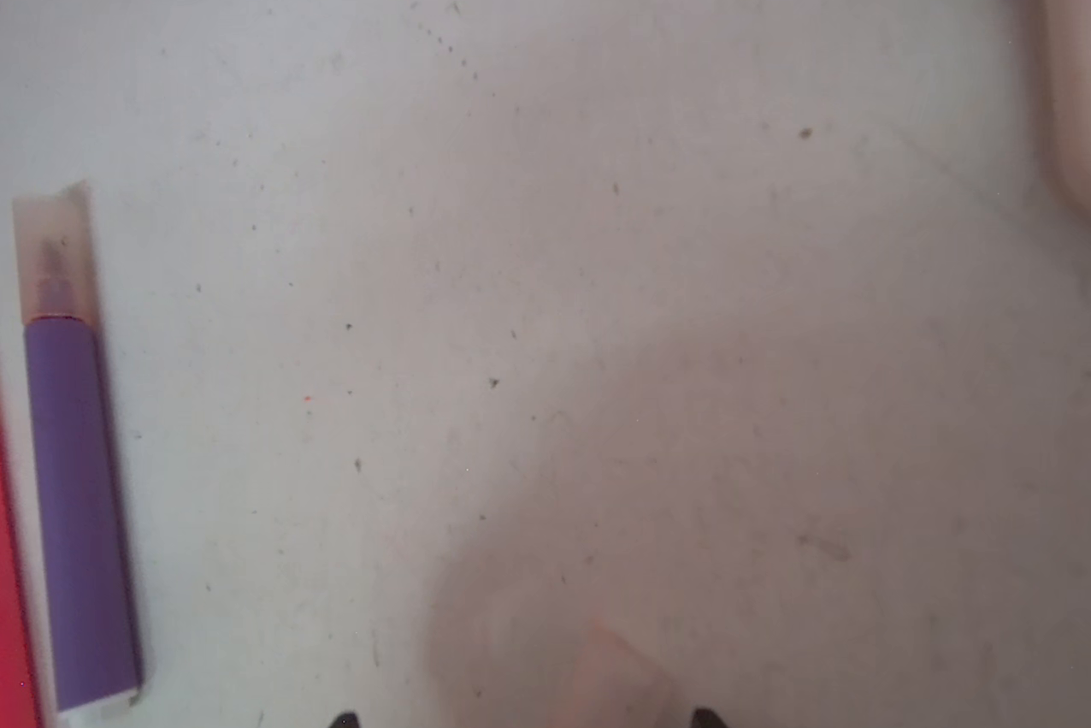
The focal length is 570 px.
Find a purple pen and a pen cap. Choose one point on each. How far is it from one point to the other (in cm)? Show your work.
Purple pen: pixel (88, 591), depth ≈ 13.8 cm
Pen cap: pixel (48, 220), depth ≈ 16.5 cm
Difference in the image plane ≈ 9.8 cm
Depth difference = 16.5 - 13.8 = 2.7 cm
Straight-line distance = √(difference in the image plane² + depth difference²) = √(9.8² + 2.7²) = 10.2 cm
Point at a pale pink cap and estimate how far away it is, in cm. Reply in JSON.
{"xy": [618, 690], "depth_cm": 10.3}
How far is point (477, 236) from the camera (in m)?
0.122
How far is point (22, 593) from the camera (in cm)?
16.3
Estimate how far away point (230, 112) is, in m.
0.152
